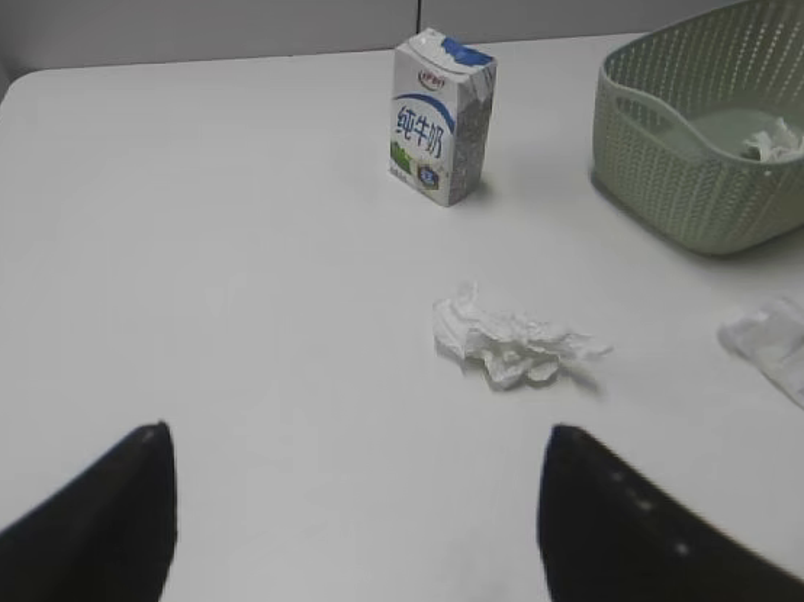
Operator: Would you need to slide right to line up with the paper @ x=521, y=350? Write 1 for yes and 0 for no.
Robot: 1
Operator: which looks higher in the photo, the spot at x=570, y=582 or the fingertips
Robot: the fingertips
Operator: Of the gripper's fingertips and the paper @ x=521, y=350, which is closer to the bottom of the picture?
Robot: the gripper's fingertips
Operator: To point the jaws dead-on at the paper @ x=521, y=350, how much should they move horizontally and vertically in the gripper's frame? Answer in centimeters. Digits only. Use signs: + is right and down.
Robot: 10, 10
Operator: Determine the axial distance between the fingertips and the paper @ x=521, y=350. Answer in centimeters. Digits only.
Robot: 25
